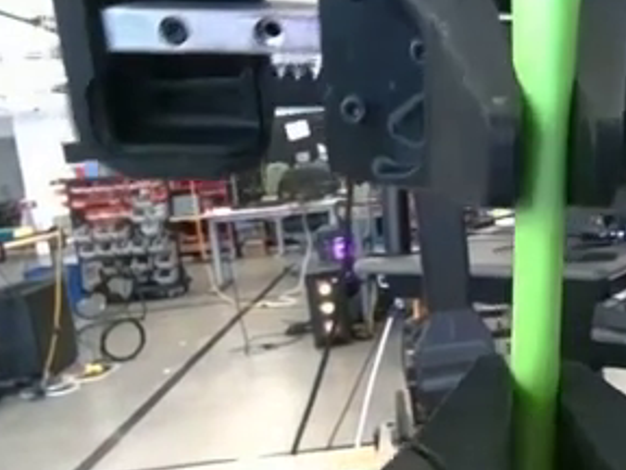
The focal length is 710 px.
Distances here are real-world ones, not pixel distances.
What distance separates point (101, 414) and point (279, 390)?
2.753 ft

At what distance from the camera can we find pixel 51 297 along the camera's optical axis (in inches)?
176.47

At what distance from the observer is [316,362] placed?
13.051ft

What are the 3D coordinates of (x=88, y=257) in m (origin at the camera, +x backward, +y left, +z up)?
(-5.230, 1.485, -0.164)

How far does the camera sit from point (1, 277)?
471.8 centimetres

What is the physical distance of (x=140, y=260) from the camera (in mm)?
5371

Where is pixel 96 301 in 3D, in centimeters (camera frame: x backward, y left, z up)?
(-528.4, 145.0, -46.7)

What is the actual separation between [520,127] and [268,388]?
3.692 m

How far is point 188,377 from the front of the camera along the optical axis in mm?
4065

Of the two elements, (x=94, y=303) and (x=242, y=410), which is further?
(x=94, y=303)

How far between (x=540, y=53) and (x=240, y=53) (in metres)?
0.094

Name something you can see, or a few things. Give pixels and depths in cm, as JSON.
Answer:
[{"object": "green utensil", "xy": [544, 194], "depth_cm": 8.6}]

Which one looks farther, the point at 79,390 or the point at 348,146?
the point at 79,390

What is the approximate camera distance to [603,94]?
88mm

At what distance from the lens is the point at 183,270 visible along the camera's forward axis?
5471 mm

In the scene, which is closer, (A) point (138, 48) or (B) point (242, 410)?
(A) point (138, 48)

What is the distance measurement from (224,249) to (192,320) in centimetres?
70.7

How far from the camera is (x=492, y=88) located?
8.9cm
